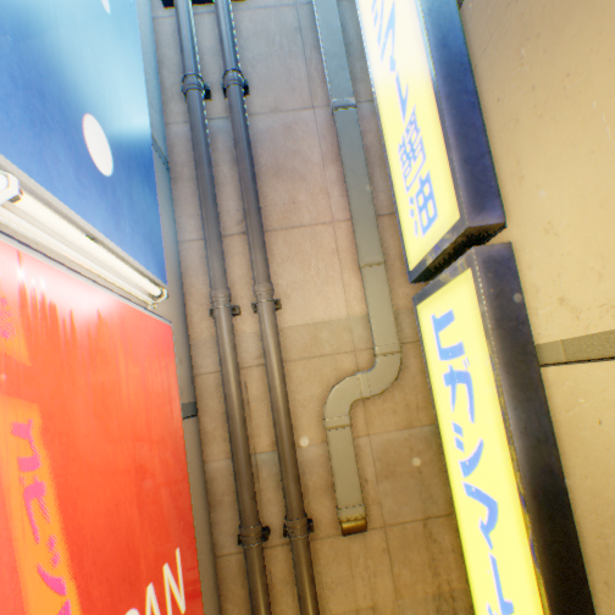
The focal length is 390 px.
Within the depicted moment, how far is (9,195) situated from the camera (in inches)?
66.2

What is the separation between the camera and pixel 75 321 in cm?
212

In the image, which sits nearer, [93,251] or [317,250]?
[93,251]

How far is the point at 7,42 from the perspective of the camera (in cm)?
202

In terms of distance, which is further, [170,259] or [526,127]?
[170,259]

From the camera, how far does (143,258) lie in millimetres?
3362

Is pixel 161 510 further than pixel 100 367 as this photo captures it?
Yes

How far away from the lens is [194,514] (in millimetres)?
3700

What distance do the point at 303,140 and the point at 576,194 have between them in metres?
3.66

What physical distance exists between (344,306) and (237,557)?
10.2 feet

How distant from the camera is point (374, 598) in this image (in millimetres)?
4088

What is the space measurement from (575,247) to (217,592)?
4609 mm

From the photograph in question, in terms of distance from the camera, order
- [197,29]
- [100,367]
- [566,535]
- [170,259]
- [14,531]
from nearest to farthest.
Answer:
[14,531] < [100,367] < [566,535] < [170,259] < [197,29]

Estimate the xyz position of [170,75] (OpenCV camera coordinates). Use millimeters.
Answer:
(-1781, -2996, 5407)

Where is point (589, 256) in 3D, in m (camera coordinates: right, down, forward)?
(1.64, -0.28, 2.26)

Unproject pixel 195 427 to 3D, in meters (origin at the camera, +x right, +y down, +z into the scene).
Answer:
(-1.24, 1.35, 4.26)

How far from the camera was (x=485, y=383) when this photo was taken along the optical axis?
3.05 m

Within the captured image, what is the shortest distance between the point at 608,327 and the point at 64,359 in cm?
292

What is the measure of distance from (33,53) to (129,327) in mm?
1619

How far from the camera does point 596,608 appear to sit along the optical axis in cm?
245

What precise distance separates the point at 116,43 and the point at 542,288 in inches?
160

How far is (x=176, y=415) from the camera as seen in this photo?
11.4 ft

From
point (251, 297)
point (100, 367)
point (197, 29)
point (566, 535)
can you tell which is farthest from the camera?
point (197, 29)
